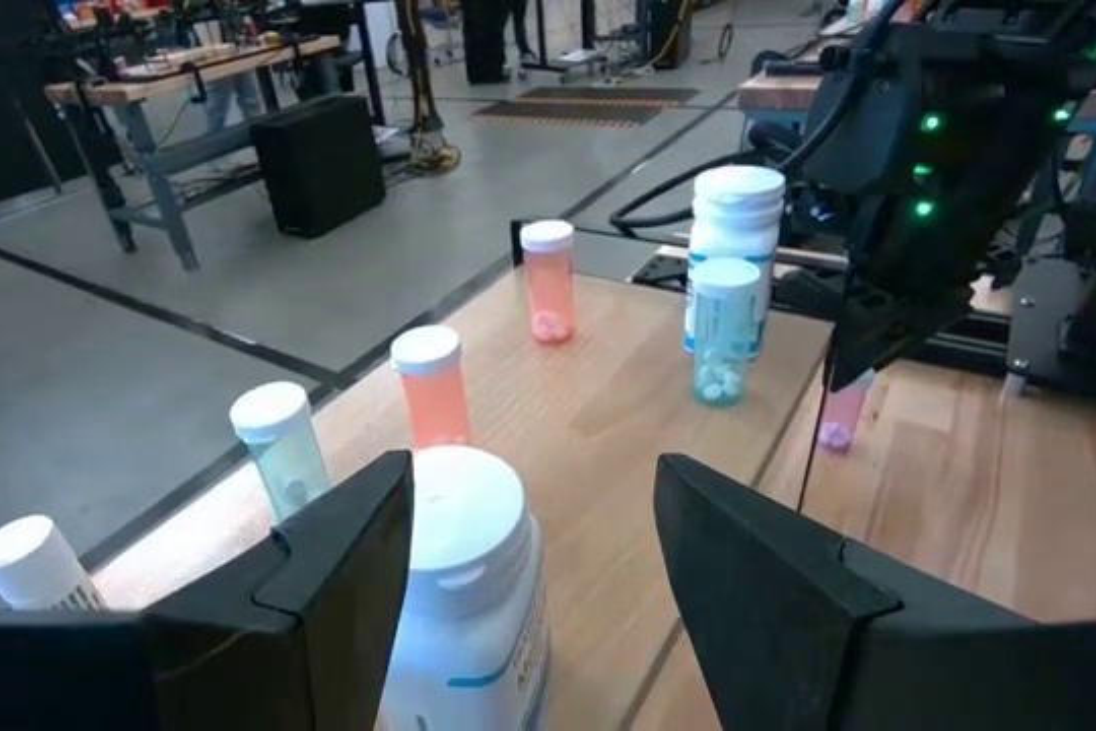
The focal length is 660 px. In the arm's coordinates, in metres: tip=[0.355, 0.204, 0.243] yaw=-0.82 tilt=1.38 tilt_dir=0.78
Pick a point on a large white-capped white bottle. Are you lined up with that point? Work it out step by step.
Large white-capped white bottle: at (467, 559)
Going straight down, the gripper lands: below the picture
Offset right in the picture ≈ -0.017 m
Offset up in the picture ≈ 0.011 m
Picture right, in the arm's axes = (cos(yaw), sin(yaw)) = (cos(-0.82), sin(-0.82)) = (0.682, -0.731)
Picture up, in the arm's axes = (-sin(yaw), cos(yaw)) = (0.731, 0.682)
Move = offset right × picture right + offset up × picture up = -0.017 × (0.682, -0.731) + 0.011 × (0.731, 0.682) = (-0.004, 0.020) m
New position = tip + move = (0.355, 0.204) + (-0.004, 0.020) = (0.351, 0.224) m
Length of the move = √((-0.004)² + 0.020²) = 0.02040 m
Lined up (within 0.02 m)? 0.02040 ≥ 0.02, so no
